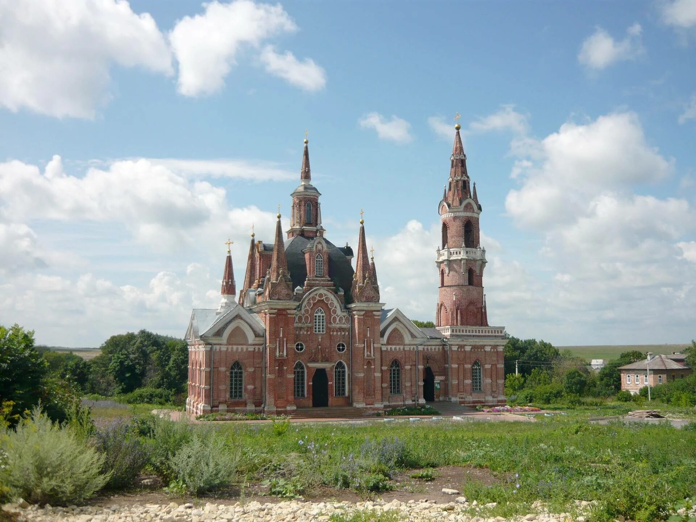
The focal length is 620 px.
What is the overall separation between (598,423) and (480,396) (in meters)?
18.1

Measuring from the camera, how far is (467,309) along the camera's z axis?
44188 millimetres

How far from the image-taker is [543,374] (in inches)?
2429

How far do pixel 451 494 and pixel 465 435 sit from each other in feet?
29.0

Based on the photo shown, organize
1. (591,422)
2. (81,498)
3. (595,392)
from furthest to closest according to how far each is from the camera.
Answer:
(595,392)
(591,422)
(81,498)

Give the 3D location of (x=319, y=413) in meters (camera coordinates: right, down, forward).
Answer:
(-1.67, 8.84, 36.22)

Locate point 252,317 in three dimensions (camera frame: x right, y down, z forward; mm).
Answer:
(-5787, 3428, 37906)

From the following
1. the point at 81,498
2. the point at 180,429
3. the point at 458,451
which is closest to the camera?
the point at 81,498

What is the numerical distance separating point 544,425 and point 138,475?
1830 centimetres

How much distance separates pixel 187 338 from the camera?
41.8 metres

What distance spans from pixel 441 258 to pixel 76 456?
3590 centimetres

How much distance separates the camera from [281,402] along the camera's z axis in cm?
3597

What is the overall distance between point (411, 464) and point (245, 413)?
856 inches

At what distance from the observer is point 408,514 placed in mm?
11266

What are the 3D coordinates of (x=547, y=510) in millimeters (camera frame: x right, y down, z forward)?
(3636, 4546, 11336)

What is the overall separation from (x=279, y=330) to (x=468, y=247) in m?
16.1

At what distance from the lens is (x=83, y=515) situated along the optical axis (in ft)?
35.5

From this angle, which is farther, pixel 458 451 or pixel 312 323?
pixel 312 323

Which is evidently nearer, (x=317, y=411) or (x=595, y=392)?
(x=317, y=411)

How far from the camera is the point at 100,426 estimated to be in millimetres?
15609

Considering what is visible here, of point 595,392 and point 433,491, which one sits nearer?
point 433,491

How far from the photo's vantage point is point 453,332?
4312 centimetres

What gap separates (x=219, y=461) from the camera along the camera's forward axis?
12.8 meters
